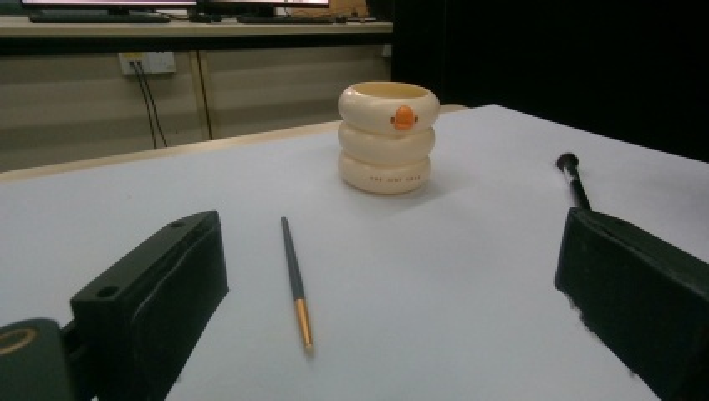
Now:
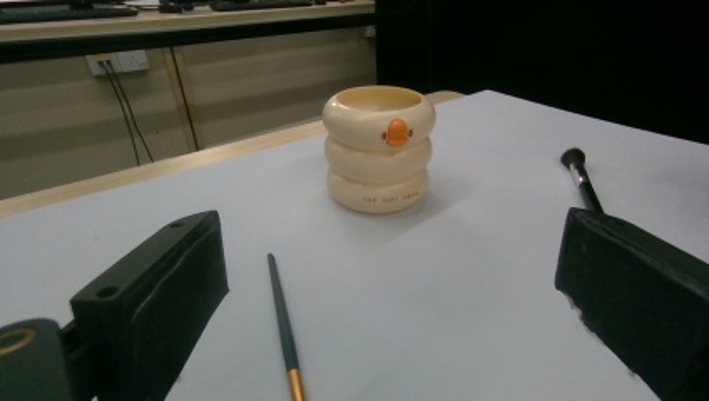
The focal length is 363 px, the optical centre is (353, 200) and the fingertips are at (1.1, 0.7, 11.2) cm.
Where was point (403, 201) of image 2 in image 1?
[406, 183]
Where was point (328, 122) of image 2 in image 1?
[344, 109]
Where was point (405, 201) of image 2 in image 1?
[408, 183]
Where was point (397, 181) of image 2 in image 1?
[402, 164]
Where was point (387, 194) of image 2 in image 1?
[392, 175]
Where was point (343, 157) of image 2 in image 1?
[355, 141]
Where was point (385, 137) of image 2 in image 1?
[393, 121]
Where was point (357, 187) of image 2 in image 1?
[365, 169]
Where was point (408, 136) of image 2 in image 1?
[414, 121]
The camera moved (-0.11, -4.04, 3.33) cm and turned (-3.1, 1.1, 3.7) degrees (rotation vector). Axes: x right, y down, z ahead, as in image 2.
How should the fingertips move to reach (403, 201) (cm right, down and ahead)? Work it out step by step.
In image 1: (406, 183)
Lens distortion: small
Corrected for the turn = (406, 183) rotated by (3.1, -1.1, -3.7) degrees = (397, 160)
Shift in y = 160 - 201 = -41 px
Pixels from centre = 160 - 200 = -40 px
Depth = (focal length · move down - pixels from centre · move ahead) / shift = (363 · (-4.04) - (-40) · 3.33) / (-41) = (-1466.52 - (-133.2)) / (-41) = -1333.32 / (-41) = 32.5 cm
Right of the camera = (x - centre x) · depth / focal length = (403 - 353) · 32.5 / 363 = 4.5 cm
Down from the camera = (y - centre y) · depth / focal length = (201 - 200) · 32.5 / 363 = 0.1 cm
Offset = (right, down, depth) - fingertips = (4.5, 0.1, 32.5) - (1.1, 0.7, 11.2) = (3.4, -0.6, 21.3) cm
Between the fingers? no
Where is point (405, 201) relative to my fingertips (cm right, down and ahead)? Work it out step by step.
In image 1: (408, 183)
Lens distortion: small
Corrected for the turn = (408, 183) rotated by (3.1, -1.1, -3.7) degrees = (399, 160)
Shift in y = 160 - 201 = -41 px
Pixels from centre = 160 - 200 = -40 px
Depth = (focal length · move down - pixels from centre · move ahead) / shift = (363 · (-4.04) - (-40) · 3.33) / (-41) = (-1466.52 - (-133.2)) / (-41) = -1333.32 / (-41) = 32.5 cm
Right of the camera = (x - centre x) · depth / focal length = (405 - 353) · 32.5 / 363 = 4.7 cm
Down from the camera = (y - centre y) · depth / focal length = (201 - 200) · 32.5 / 363 = 0.1 cm
Offset = (right, down, depth) - fingertips = (4.7, 0.1, 32.5) - (1.1, 0.7, 11.2) = (3.6, -0.6, 21.3) cm
Between the fingers? no
